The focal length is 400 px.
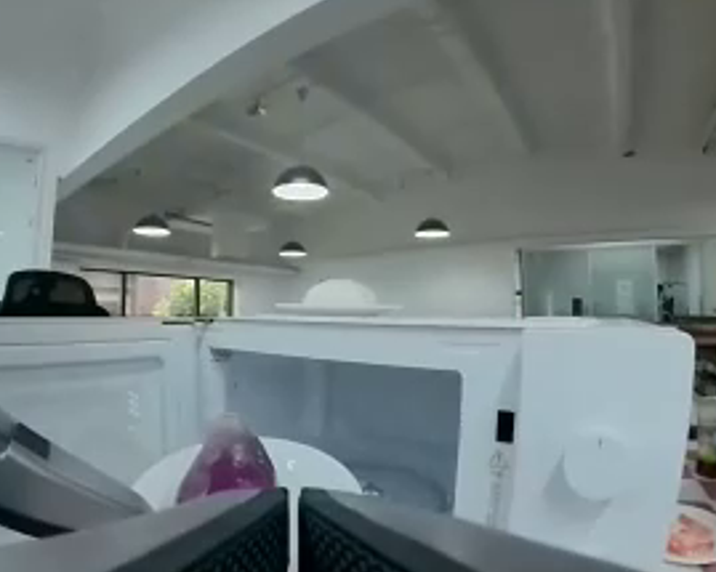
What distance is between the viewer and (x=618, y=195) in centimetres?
433.0

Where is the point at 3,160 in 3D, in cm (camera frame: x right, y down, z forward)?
(-270.5, -101.8, 235.3)

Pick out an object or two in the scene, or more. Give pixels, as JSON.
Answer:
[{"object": "eggplant", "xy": [232, 464]}]

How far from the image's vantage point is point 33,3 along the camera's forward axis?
2161mm

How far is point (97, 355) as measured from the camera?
0.322m

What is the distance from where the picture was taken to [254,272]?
516.3 centimetres

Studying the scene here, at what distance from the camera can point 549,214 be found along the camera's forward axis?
15.394 feet

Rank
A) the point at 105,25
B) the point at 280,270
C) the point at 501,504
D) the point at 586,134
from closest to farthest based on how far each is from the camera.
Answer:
the point at 501,504, the point at 105,25, the point at 586,134, the point at 280,270

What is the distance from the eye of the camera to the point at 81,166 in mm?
2552

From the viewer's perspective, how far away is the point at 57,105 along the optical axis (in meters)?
2.616

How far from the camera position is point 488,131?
4346 millimetres

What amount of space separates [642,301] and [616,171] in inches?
59.84

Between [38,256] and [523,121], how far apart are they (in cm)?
476.4

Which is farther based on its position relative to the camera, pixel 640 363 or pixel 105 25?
pixel 105 25

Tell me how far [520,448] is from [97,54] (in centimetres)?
374.1

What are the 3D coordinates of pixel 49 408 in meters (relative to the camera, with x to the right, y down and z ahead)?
(-0.267, 0.107, 0.280)

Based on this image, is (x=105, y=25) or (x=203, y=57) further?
(x=105, y=25)

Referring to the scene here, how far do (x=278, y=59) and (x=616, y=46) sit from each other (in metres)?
2.894
